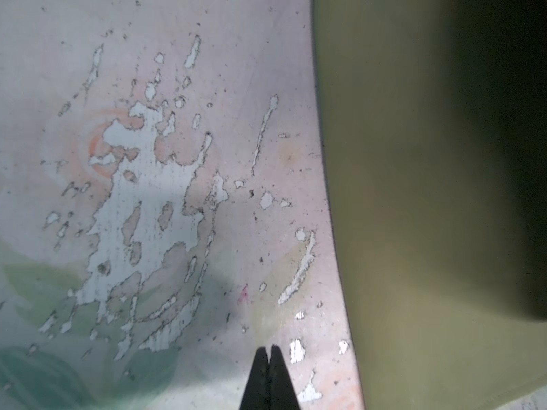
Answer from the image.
Input: depth from camera for the spot at pixel <129, 57>
In inches, please. Tell me briefly.
Output: The spot at pixel <129, 57> sits about 4.3 inches away.
Input: Depth to the spot at pixel <49, 132>, please. In inches, please. Tell me briefly.
Output: Its depth is about 3.9 inches.
Input: The spot at pixel <28, 353> — depth in inches? Tell me briefly.
Output: It's roughly 3.6 inches from the lens.
